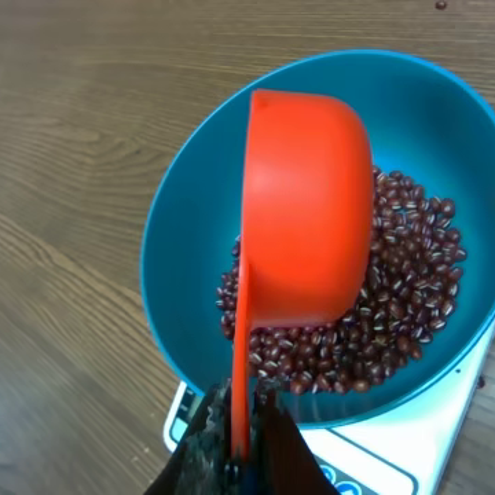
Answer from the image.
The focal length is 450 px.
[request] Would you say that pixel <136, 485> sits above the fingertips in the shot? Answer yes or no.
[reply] no
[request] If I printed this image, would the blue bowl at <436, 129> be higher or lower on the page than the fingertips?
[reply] higher
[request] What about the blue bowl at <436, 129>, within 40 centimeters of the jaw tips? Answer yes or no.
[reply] yes
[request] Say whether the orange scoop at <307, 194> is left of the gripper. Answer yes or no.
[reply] no
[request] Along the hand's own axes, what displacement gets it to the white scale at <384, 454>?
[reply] right: 2.5 inches / down: 4.3 inches / forward: 3.2 inches
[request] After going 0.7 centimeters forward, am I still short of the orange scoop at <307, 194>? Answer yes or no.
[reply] yes
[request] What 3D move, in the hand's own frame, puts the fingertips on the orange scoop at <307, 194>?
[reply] right: 0.4 inches / up: 1.6 inches / forward: 0.7 inches
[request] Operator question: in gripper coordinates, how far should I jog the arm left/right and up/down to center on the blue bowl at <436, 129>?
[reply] right: 3.3 inches / up: 1.3 inches
